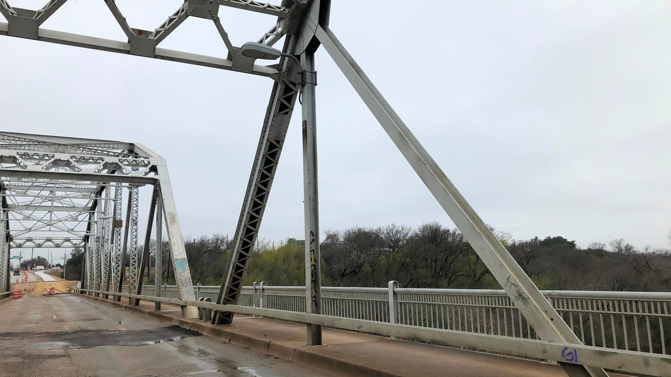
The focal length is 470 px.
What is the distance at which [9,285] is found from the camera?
194 feet

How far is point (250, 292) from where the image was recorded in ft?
49.1

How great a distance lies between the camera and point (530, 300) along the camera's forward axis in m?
3.94

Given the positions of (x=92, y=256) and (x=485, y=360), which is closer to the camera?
(x=485, y=360)

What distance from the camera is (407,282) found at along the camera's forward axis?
43.0m

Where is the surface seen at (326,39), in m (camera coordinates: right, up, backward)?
(-0.14, 2.35, -7.34)

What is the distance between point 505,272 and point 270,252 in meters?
52.2

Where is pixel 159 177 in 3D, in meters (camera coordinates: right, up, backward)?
(-6.98, 0.44, -18.50)

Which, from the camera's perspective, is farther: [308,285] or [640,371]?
[308,285]

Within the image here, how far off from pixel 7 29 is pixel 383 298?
7966mm

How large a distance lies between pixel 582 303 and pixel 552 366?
3.10 feet

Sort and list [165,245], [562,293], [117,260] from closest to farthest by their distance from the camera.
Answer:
[562,293], [117,260], [165,245]

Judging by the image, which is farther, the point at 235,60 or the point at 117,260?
the point at 117,260

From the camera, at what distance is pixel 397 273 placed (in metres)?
44.0

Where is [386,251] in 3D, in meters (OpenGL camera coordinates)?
(5.23, -6.43, -47.84)

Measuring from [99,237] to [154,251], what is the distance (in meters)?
18.9

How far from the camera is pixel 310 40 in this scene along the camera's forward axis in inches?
316

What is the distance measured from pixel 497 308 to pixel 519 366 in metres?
1.33

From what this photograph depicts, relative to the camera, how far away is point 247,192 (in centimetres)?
969

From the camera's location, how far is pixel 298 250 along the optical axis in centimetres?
5488

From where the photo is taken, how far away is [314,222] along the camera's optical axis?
7.56 metres

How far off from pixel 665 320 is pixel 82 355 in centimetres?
1390

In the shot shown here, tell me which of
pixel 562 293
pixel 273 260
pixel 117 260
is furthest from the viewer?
pixel 273 260
